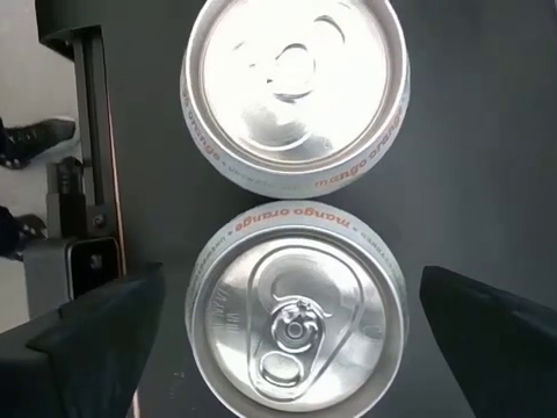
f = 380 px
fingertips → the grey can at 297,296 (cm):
1.5
